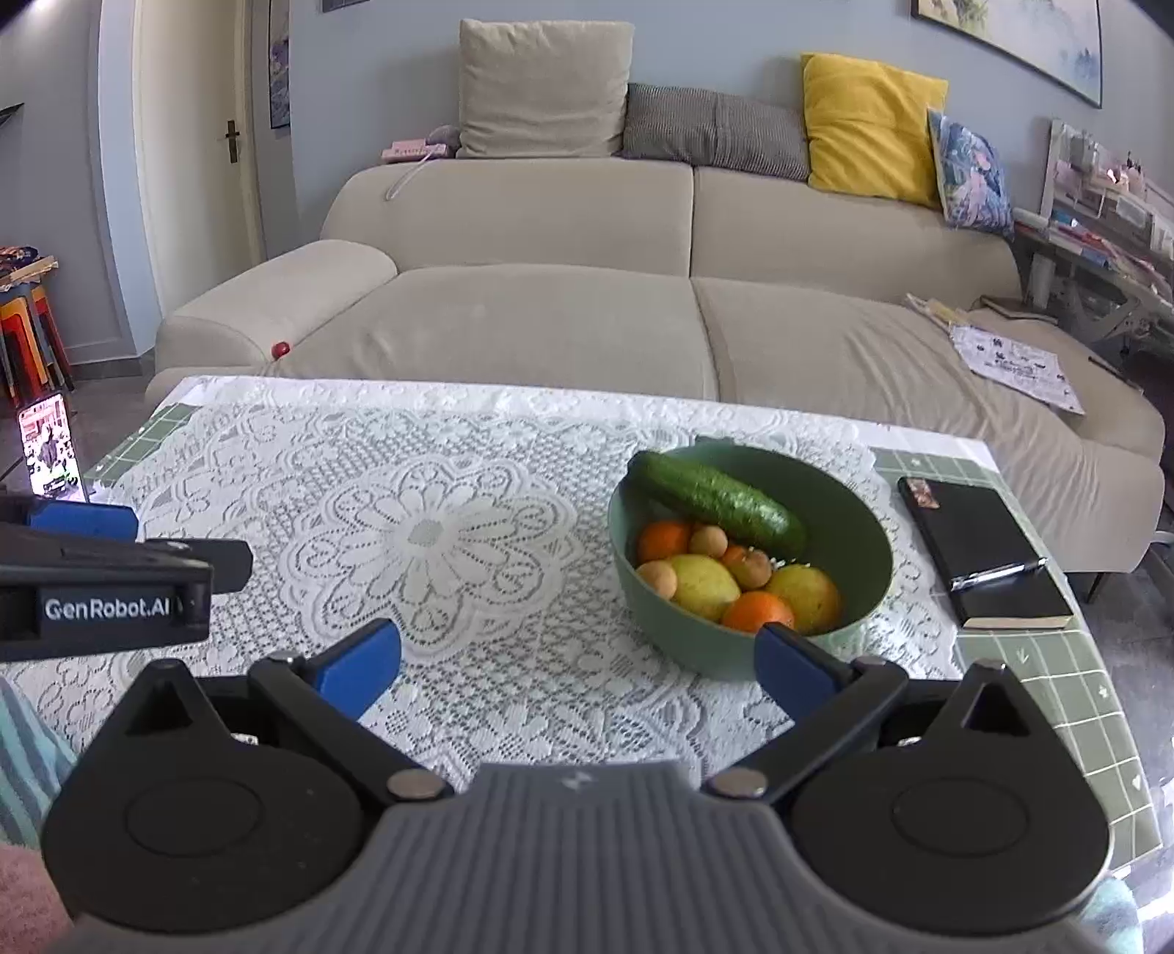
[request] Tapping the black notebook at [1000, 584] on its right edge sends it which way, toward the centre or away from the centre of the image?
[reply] toward the centre
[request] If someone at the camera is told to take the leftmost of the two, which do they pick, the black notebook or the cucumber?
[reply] the cucumber
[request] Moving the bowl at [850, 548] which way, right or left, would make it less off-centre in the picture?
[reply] left
